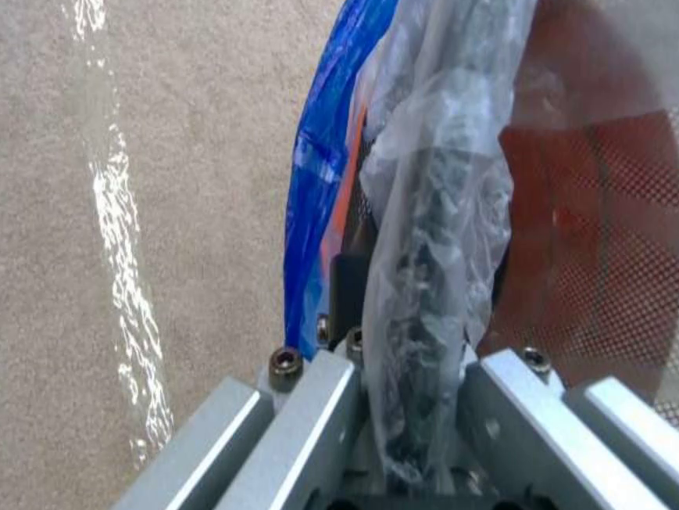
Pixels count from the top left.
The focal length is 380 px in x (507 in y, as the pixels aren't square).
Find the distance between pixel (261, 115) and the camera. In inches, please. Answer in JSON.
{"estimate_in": 19.2}
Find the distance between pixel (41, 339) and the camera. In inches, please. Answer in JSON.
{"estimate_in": 14.8}
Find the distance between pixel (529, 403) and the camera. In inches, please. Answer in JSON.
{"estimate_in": 3.0}
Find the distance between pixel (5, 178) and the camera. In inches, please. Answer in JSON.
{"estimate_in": 15.3}
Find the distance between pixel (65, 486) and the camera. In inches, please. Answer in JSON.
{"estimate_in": 14.2}
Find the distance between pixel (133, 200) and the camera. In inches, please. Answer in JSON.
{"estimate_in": 16.7}
